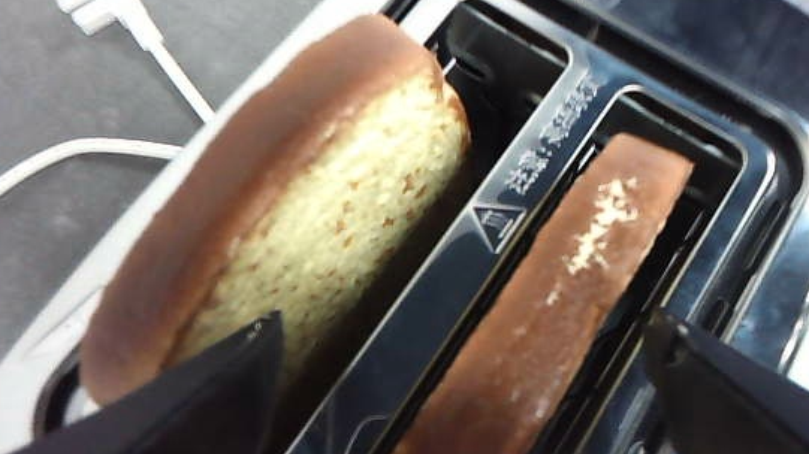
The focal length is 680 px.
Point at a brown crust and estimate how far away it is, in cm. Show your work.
Pixel: (277, 133)
Opposite edges: (80, 355), (406, 37)
Apparent span = √((406 - 80)² + (355 - 37)²) = 455 px
Actual span ≈ 9.4 cm
Depth = focal length · actual span / apparent span = 680 · 9.4 / 455 = 14.0 cm
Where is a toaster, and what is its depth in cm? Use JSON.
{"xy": [579, 21], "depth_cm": 19.7}
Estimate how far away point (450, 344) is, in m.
0.167
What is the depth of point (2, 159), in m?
0.375
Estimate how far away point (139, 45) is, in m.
0.395
